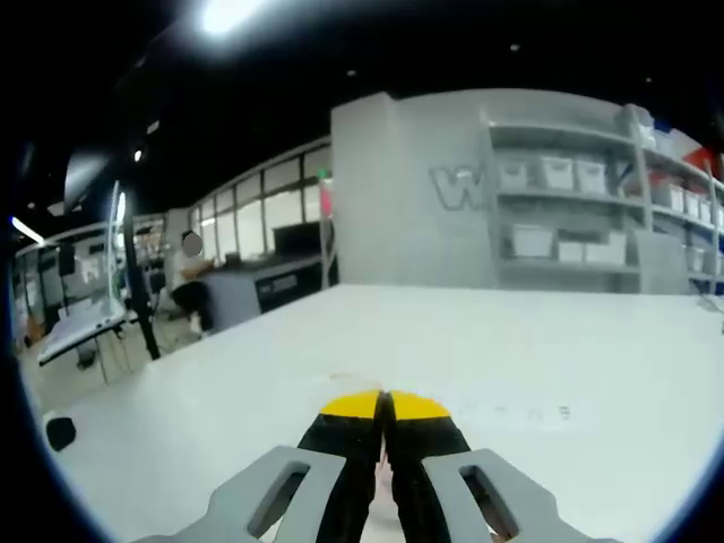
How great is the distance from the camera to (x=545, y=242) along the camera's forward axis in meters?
1.709

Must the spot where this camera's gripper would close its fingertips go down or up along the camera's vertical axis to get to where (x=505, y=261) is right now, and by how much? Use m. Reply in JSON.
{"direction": "up", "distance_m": 0.224}

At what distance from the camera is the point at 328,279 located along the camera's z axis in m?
2.612

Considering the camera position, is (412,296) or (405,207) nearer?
(412,296)

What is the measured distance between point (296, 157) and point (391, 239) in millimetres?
2227

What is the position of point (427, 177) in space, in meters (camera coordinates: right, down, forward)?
(0.522, -1.086, 2.315)

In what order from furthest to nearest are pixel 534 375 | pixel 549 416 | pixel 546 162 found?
1. pixel 546 162
2. pixel 534 375
3. pixel 549 416

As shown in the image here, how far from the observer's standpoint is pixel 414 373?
0.348 metres

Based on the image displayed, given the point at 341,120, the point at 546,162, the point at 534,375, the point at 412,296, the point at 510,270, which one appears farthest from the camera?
the point at 341,120

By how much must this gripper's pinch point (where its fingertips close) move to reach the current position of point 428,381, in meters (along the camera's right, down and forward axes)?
(0.063, 0.092, 0.195)

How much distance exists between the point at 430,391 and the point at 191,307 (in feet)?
8.823

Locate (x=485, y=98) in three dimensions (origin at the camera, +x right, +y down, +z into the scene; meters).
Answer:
(1.169, -1.959, 1.837)

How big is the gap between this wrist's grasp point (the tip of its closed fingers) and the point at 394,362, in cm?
27.1

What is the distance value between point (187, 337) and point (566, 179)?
3.929 m

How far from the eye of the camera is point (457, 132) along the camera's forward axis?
6.818ft

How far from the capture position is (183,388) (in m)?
0.276

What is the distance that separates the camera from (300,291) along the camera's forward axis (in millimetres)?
2324

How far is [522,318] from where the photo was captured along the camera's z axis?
0.508 metres

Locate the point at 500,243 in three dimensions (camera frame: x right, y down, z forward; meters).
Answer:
(1.139, -0.342, 1.998)

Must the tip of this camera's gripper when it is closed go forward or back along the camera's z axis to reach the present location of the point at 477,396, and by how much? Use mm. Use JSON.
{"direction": "forward", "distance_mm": 144}

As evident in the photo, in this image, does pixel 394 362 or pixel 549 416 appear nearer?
pixel 549 416

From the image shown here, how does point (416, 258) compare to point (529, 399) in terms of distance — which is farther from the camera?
point (416, 258)

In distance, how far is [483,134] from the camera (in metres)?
1.464

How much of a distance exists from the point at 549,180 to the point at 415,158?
1410mm

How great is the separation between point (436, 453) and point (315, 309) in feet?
2.254

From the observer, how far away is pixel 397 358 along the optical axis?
0.400 metres

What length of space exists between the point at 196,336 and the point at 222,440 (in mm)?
2704
